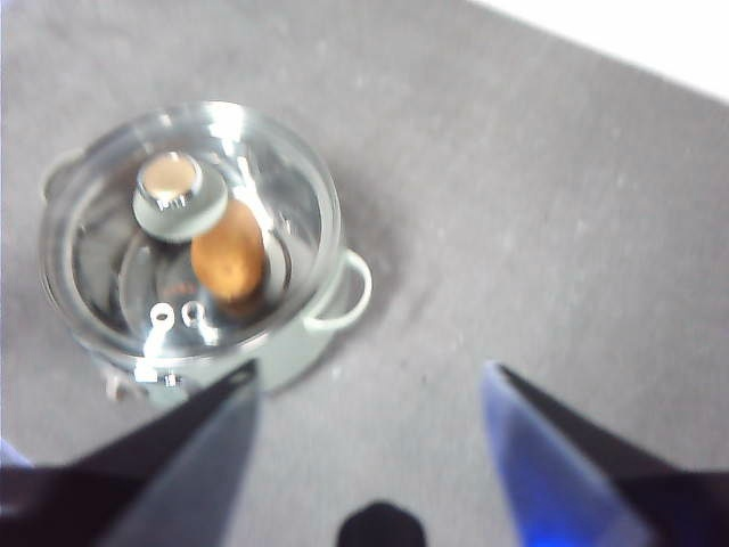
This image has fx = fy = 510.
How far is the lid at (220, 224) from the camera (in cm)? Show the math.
Physical size ≈ 23.7 cm
Endpoints: (43, 273), (335, 193)
Size in the image = √((335 - 43)² + (273 - 193)²) = 303 px
Distance = focal length × physical size / size in the image = 510 × 23.7 / 303 = 39.9 cm
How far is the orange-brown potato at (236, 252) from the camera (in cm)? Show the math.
Physical size ≈ 7.0 cm
Endpoints: (204, 285), (259, 229)
Size in the image = √((259 - 204)² + (285 - 229)²) = 78 px
Distance = focal length × physical size / size in the image = 510 × 7.0 / 78 = 45.8 cm
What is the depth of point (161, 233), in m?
0.382
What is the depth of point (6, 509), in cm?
5.2
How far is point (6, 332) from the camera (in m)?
0.519
